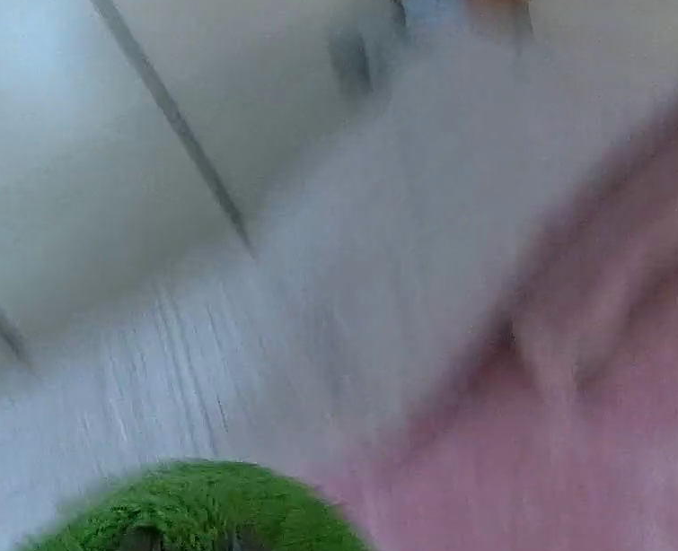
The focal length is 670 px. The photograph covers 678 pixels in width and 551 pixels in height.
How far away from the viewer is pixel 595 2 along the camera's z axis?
103.3 centimetres

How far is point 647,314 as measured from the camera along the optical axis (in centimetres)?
72.0

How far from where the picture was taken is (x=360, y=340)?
790 mm

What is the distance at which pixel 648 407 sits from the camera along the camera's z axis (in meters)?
0.678

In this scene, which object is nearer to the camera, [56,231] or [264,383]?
[264,383]

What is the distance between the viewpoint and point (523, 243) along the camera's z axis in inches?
28.08

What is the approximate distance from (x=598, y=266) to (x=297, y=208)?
56.9cm

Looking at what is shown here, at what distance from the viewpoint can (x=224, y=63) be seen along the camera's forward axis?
1840mm

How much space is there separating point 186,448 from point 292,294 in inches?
11.33

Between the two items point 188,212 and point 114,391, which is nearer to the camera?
point 114,391

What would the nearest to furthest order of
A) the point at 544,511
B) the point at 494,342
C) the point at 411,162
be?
the point at 544,511 < the point at 494,342 < the point at 411,162

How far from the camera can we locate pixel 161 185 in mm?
1904

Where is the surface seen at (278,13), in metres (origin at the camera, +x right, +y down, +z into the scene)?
(-0.144, -0.766, 1.842)

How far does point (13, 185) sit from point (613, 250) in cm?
163.6

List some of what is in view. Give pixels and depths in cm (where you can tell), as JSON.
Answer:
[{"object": "green knit", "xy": [189, 502]}, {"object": "pink sheet", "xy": [603, 520], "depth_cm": 59.4}]

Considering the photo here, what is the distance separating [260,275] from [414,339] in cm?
39.1

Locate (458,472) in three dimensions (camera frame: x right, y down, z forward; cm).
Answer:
(14.0, 21.6, 72.4)

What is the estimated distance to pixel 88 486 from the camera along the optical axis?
0.797 m
